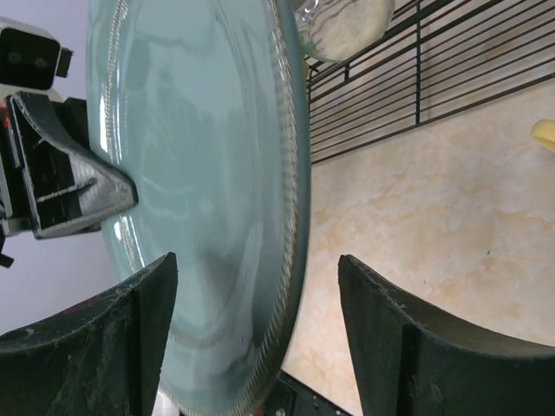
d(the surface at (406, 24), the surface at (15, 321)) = 32.5 in
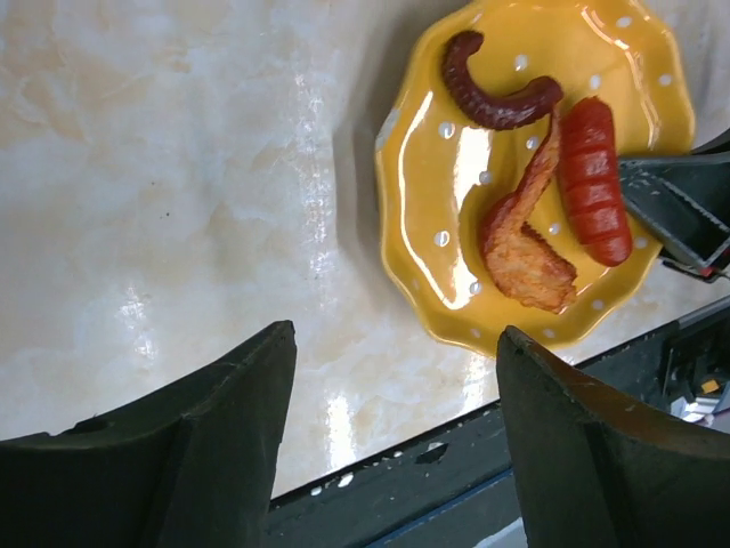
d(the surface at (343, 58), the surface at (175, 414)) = 6.9 in
